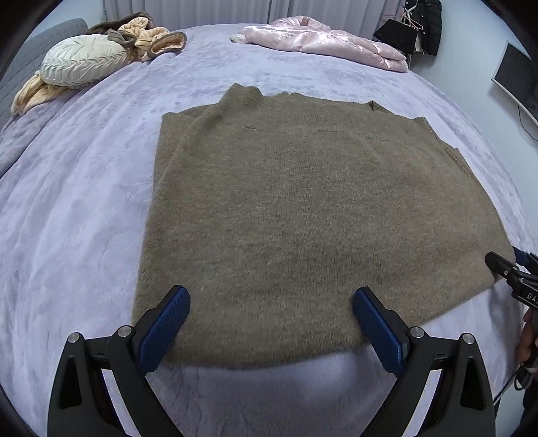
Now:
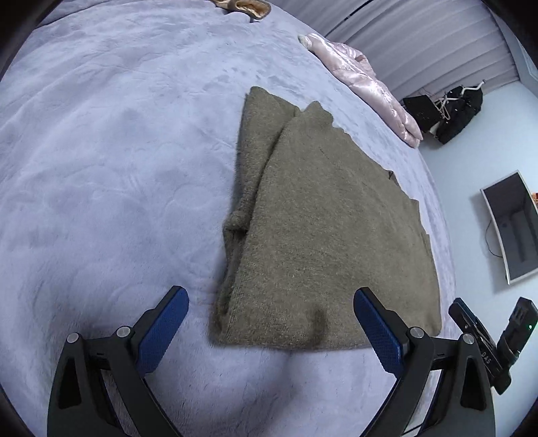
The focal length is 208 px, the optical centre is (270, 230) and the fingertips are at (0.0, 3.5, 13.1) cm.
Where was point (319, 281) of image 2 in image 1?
[244, 281]
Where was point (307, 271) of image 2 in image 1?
[221, 275]
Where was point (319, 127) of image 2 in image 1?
[244, 107]
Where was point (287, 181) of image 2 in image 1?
[187, 189]
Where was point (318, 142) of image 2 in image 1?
[244, 122]
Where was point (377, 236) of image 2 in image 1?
[349, 183]
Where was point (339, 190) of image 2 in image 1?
[277, 157]
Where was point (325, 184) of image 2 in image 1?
[256, 160]
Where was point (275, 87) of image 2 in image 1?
[197, 100]
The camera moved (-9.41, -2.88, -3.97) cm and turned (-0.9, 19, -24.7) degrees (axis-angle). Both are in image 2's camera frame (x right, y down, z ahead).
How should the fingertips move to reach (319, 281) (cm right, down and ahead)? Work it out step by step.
In image 1: (244, 281)
Lens distortion: small
Without the rotation = (244, 281) rotated by (0.9, -19, 24.7) degrees = (149, 250)
Shift in x = 149 - 319 = -170 px
Pixels from centre = 149 - 270 = -121 px
Depth = (focal length * move right - pixels from centre * move ahead) / shift = (208 * (-9.41) - (-121) * (-3.97)) / (-170) = (-1957.28 - 480.37) / (-170) = -2437.65 / (-170) = 14.3 cm
Right of the camera ≈ 3.5 cm
Down from the camera ≈ 3.7 cm
Offset = (right, down, depth) - fingertips = (3.5, 3.7, 14.3) - (0.0, 3.5, 13.1) = (3.5, 0.2, 1.2) cm
Between the fingers? maybe
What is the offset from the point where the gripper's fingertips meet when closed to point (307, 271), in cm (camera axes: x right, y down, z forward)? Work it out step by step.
In image 1: (221, 275)
Lens distortion: small
Without the rotation = (221, 275) rotated by (0.9, -19, 24.7) degrees = (124, 234)
Shift in x = 124 - 307 = -183 px
Pixels from centre = 124 - 270 = -146 px
Depth = (focal length * move right - pixels from centre * move ahead) / shift = (208 * (-9.41) - (-146) * (-3.97)) / (-183) = (-1957.28 - 579.62) / (-183) = -2536.9 / (-183) = 13.9 cm
Right of the camera = (x - centre x) * depth / focal length = (307 - 270) * 13.9 / 208 = 2.5 cm
Down from the camera = (y - centre y) * depth / focal length = (271 - 230) * 13.9 / 208 = 2.7 cm
Offset = (right, down, depth) - fingertips = (2.5, 2.7, 13.9) - (0.0, 3.5, 13.1) = (2.5, -0.8, 0.8) cm
Between the fingers? maybe
